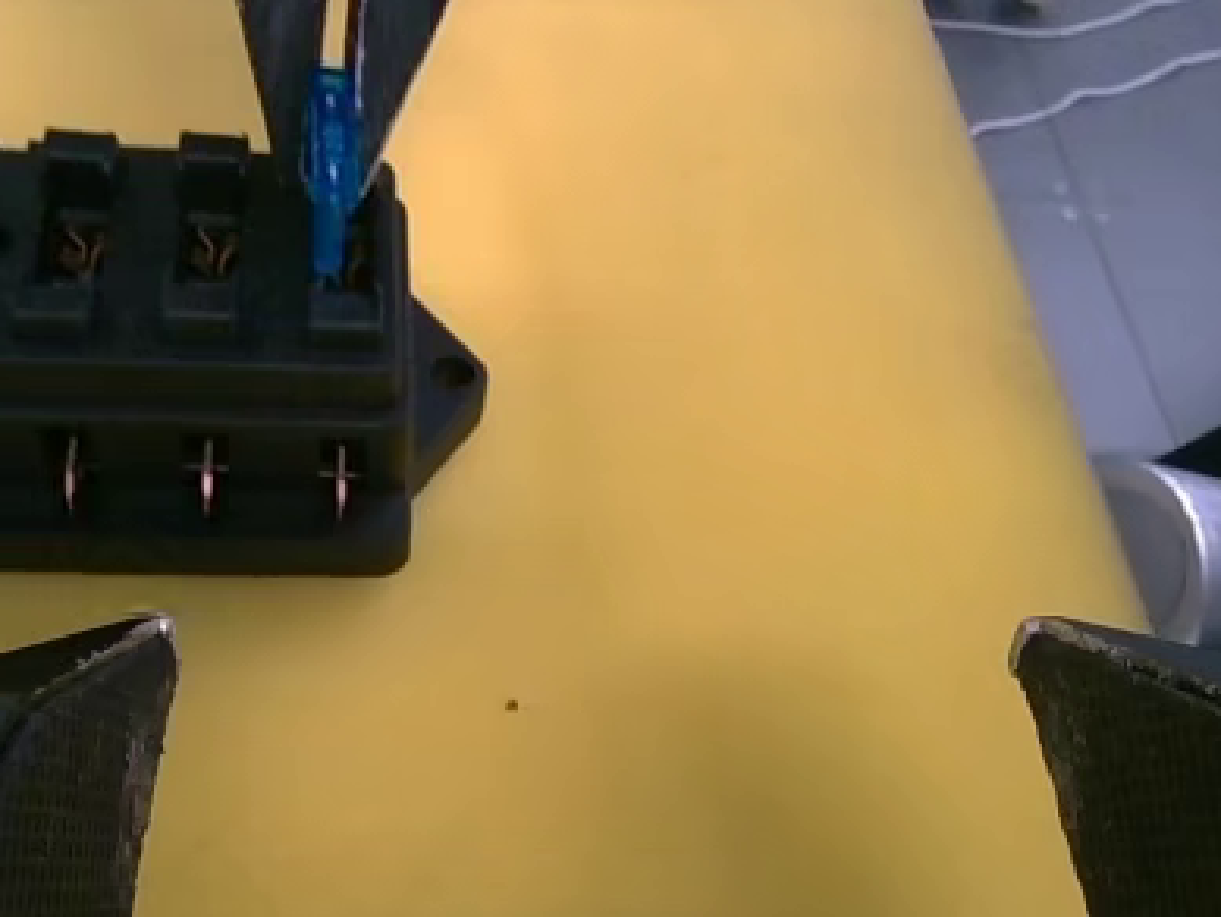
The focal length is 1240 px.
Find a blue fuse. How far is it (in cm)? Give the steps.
Position in the image: (334, 174)
Endpoints: (331, 70), (331, 277)
Apparent span = 277 - 70 = 207 px
True span ≈ 2.1 cm
Depth = focal length * true span / apparent span = 1240 * 2.1 / 207 = 12.6 cm
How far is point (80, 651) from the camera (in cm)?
8.6
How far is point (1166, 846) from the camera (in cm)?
8.0
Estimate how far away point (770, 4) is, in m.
0.226
